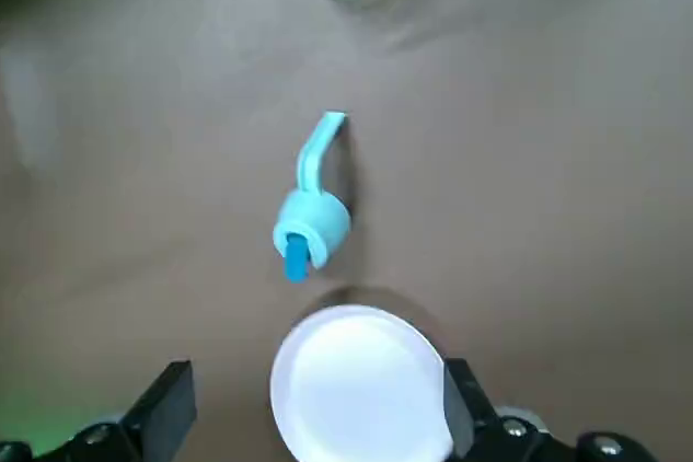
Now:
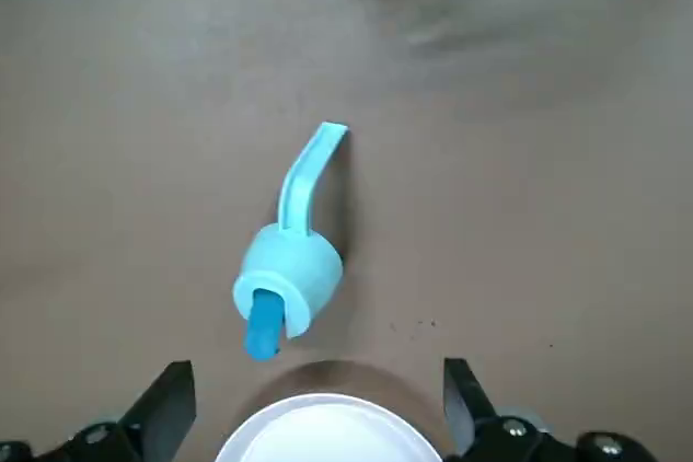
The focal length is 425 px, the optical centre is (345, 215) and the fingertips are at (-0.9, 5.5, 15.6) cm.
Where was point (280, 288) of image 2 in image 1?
[304, 231]
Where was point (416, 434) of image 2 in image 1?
[421, 337]
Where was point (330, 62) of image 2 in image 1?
[329, 67]
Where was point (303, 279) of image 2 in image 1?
[320, 225]
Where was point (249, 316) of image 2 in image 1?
[284, 253]
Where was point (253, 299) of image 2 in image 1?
[287, 240]
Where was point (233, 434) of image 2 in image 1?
[284, 344]
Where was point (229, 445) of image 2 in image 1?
[282, 354]
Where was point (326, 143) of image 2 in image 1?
[329, 127]
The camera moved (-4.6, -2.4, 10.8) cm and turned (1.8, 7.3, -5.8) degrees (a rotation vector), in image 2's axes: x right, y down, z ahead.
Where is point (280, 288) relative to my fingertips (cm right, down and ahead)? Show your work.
Match in image 1: (304, 231)
Lens distortion: small
Without the rotation = (304, 231) rotated by (-1.8, -7.3, 5.8) degrees = (246, 238)
Disparity in y = 238 - 288 = -50 px
Pixels from centre = 238 - 215 = 23 px
Depth = (focal length · move down - pixels from centre · move ahead) / disparity = (425 · (-2.4) - 23 · 10.8) / (-50) = (-1020 - 248.4) / (-50) = -1268.4 / (-50) = 25.4 cm
Right of the camera = (x - centre x) · depth / focal length = (280 - 345) · 25.4 / 425 = -3.9 cm
Down from the camera = (y - centre y) · depth / focal length = (288 - 215) · 25.4 / 425 = 4.4 cm
Offset = (right, down, depth) - fingertips = (-3.9, 4.4, 25.4) - (-0.9, 5.5, 15.6) = (-3.0, -1.1, 9.8) cm
Between the fingers? no
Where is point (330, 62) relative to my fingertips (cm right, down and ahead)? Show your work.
Match in image 1: (329, 67)
Lens distortion: small
Without the rotation = (329, 67) rotated by (-1.8, -7.3, 5.8) degrees = (289, 77)
Disparity in x = 289 - 330 = -41 px
Pixels from centre = 289 - 345 = -56 px
Depth = (focal length · move right - pixels from centre · move ahead) / disparity = (425 · (-4.6) - (-56) · 10.8) / (-41) = (-1955 - (-604.8)) / (-41) = -1350.2 / (-41) = 32.9 cm
Right of the camera = (x - centre x) · depth / focal length = (330 - 345) · 32.9 / 425 = -1.2 cm
Down from the camera = (y - centre y) · depth / focal length = (62 - 215) · 32.9 / 425 = -11.8 cm
Offset = (right, down, depth) - fingertips = (-1.2, -11.8, 32.9) - (-0.9, 5.5, 15.6) = (-0.3, -17.3, 17.3) cm
Between the fingers? no
